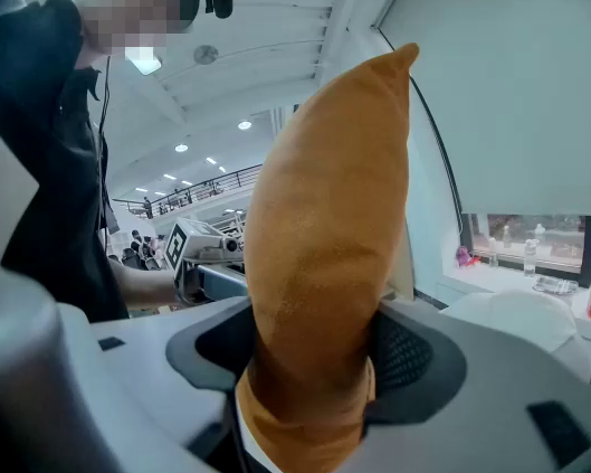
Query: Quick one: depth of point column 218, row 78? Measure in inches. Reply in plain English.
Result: Point column 218, row 78 lies at roughly 56.2 in from the camera.
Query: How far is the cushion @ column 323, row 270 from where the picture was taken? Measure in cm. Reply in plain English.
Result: The range from the camera to the cushion @ column 323, row 270 is 8.1 cm.
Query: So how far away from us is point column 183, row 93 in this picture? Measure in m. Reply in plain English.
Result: The depth of point column 183, row 93 is 1.458 m.
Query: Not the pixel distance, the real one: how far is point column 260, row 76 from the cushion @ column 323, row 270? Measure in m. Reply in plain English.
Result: The actual distance between point column 260, row 76 and the cushion @ column 323, row 270 is close to 2.546 m.
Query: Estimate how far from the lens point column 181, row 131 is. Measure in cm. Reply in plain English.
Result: Point column 181, row 131 sits 185.3 cm from the camera.
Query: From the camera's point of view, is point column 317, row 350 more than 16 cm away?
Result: No.
